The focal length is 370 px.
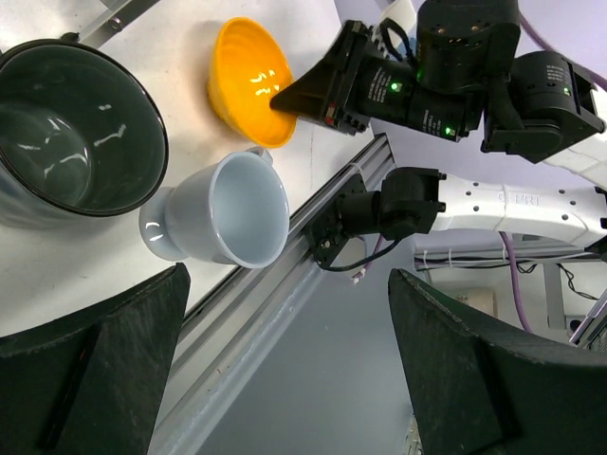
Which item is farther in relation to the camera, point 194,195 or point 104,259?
point 104,259

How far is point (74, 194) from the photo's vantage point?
0.831 feet

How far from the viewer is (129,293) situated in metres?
0.111

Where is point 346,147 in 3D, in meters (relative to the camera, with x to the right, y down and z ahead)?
(0.075, -0.140, 0.628)

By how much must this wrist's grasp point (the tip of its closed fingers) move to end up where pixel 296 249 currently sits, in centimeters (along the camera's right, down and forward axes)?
(-0.1, 0.8, 32.5)

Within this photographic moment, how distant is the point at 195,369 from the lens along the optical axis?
32.8 cm

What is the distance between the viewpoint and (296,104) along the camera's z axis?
0.393m

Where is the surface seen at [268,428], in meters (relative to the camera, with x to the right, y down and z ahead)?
(-0.036, 0.214, 0.395)

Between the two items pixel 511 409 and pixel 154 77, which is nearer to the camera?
pixel 511 409

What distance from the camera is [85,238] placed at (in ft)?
0.867

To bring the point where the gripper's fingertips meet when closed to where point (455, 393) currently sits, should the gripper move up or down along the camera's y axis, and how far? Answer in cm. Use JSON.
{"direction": "down", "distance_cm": 2.0}

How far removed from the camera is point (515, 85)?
0.309m

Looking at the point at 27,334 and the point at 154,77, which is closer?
the point at 27,334

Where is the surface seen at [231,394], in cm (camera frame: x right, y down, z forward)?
(-6.8, 16.0, 35.8)

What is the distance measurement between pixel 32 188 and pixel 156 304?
9.8cm

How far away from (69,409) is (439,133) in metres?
0.339

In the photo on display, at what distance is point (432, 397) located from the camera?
0.099 metres

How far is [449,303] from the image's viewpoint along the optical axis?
4.01 inches

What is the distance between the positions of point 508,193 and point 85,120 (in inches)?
17.57

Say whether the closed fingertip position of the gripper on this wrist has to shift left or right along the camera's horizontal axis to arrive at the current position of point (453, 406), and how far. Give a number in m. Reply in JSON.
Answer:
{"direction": "right", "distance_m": 0.041}

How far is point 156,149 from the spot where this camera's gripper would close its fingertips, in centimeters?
13.0

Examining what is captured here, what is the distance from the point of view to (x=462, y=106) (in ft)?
1.048

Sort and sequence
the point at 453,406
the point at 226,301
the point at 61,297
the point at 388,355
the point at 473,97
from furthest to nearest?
the point at 388,355, the point at 226,301, the point at 473,97, the point at 61,297, the point at 453,406

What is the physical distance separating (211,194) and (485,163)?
63.9cm

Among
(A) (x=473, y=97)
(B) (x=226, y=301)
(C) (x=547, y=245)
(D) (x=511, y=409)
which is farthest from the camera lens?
(C) (x=547, y=245)

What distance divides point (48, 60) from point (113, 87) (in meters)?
0.034

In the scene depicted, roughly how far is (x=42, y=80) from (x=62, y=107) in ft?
0.107
